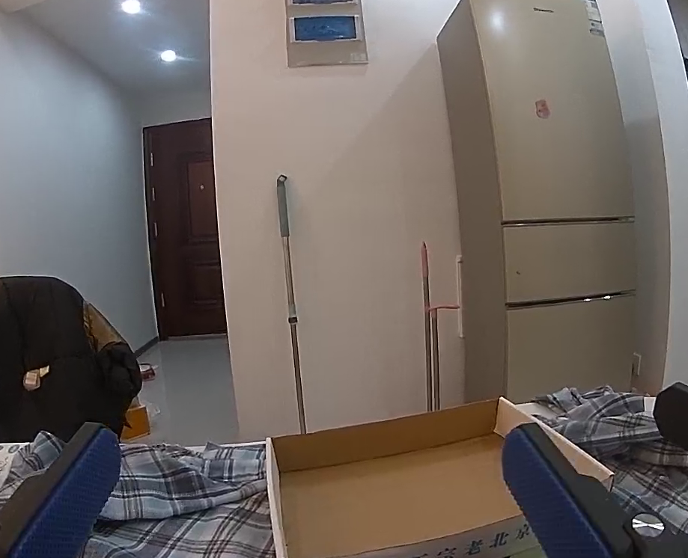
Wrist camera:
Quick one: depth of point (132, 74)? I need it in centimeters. 341.8 cm
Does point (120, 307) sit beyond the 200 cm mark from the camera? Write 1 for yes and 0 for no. 1
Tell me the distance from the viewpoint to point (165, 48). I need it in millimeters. 3013 mm
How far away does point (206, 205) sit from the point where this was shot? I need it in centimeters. 427.1 cm
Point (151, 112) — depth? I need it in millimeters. 4174 mm
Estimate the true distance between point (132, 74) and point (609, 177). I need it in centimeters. 371.0 cm
